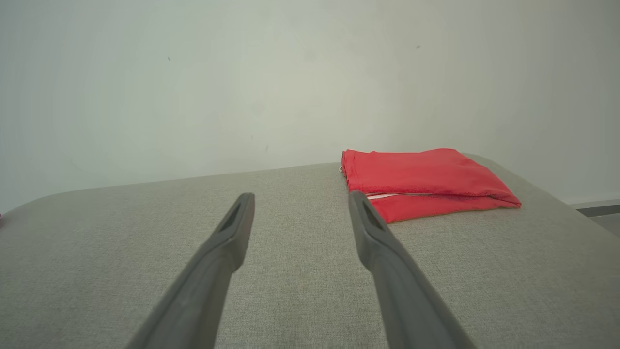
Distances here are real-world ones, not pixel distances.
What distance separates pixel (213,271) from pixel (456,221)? 28.9 cm
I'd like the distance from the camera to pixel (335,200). 34.0 cm
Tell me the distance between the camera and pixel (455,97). 56.7 cm
